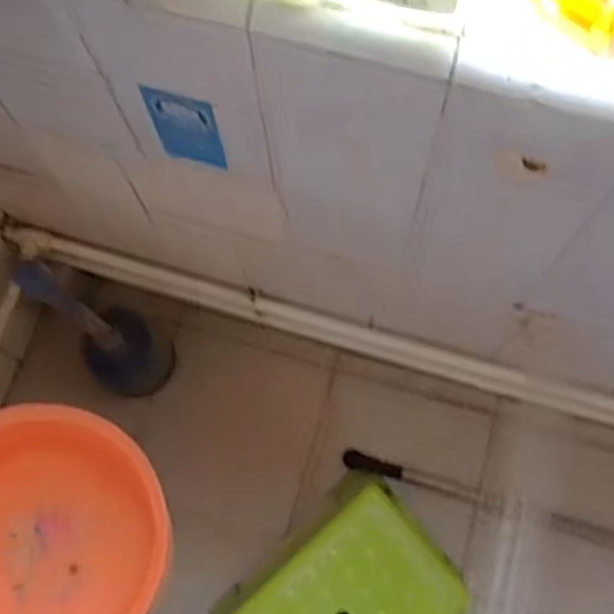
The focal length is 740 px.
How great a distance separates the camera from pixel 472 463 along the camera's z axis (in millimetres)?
1316

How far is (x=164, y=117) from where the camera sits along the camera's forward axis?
69.8cm

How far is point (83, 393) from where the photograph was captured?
4.197 ft

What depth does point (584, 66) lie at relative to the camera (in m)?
0.506

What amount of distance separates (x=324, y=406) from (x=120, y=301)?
398 millimetres

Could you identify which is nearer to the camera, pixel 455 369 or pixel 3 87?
pixel 3 87

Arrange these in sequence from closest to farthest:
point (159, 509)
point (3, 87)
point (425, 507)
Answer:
point (3, 87) → point (159, 509) → point (425, 507)

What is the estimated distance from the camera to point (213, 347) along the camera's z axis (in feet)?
4.394

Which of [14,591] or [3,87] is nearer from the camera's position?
[3,87]

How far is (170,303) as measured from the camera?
1.333 m

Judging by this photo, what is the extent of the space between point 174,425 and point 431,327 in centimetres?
47.3

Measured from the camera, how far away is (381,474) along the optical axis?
1288 mm

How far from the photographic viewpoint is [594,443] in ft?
4.238

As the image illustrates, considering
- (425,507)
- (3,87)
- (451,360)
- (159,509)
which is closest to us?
(3,87)

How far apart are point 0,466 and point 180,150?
53.8 centimetres

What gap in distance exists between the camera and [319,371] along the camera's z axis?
134.2 centimetres

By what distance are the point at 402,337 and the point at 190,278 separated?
0.361 m

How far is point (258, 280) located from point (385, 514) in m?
0.394

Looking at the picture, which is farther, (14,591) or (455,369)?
(455,369)

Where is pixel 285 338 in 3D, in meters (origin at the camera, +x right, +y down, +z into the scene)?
(-0.036, 0.054, 1.348)

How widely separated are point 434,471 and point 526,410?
0.196m

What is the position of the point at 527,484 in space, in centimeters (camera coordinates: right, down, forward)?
(39.3, 31.3, 131.2)

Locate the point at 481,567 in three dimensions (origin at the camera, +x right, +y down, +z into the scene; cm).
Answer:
(30.7, 45.3, 131.1)
